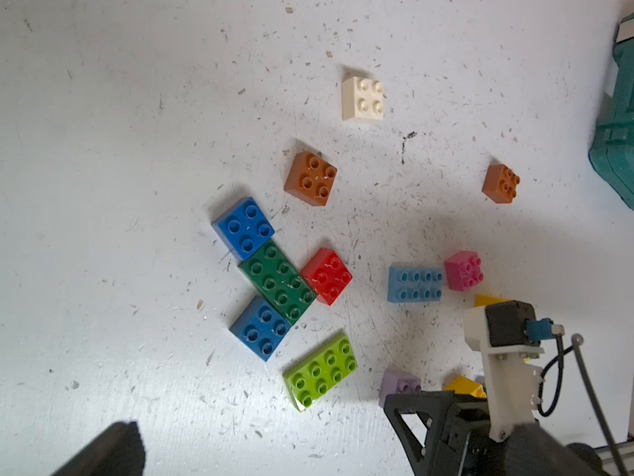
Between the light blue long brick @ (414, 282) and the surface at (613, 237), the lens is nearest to the light blue long brick @ (414, 282).
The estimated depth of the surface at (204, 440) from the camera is 286 millimeters.
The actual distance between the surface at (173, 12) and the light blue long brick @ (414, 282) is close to 294 millimeters.
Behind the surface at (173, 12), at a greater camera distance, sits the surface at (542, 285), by 235 millimeters.
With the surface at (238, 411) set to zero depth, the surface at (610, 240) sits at 288 millimeters.
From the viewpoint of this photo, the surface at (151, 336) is 264 millimeters away.
